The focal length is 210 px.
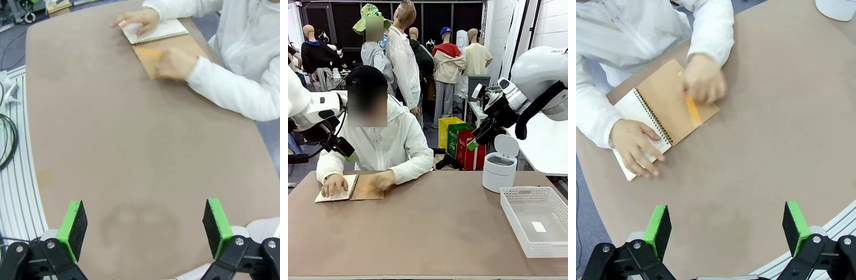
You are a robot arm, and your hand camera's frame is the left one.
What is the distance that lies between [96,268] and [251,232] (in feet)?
1.17

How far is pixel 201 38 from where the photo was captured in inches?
25.45

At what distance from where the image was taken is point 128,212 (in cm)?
44.9

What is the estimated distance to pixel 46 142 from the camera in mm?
498

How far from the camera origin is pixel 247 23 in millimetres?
511

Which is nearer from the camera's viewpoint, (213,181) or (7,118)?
(213,181)

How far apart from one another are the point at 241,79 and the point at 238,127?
130 mm

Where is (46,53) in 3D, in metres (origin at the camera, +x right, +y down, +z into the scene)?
(-0.301, -0.280, 0.601)

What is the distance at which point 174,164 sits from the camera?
49.1 cm

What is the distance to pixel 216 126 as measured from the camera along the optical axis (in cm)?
53.1

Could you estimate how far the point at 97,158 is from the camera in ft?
1.60

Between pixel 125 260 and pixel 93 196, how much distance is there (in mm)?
160

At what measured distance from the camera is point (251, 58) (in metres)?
0.53

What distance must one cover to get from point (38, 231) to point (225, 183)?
54.0 cm

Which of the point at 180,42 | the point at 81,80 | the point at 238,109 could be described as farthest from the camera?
the point at 180,42

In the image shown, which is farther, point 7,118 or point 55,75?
point 7,118

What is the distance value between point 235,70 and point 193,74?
202 millimetres

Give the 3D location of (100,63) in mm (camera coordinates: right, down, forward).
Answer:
(-116, -225, 588)

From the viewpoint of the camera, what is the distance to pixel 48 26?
0.65 metres

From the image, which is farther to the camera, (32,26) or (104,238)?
(32,26)

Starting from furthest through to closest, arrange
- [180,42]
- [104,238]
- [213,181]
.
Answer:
[180,42] → [213,181] → [104,238]

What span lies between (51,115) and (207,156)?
41.4 cm

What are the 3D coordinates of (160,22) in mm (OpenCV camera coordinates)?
(69, -409, 658)
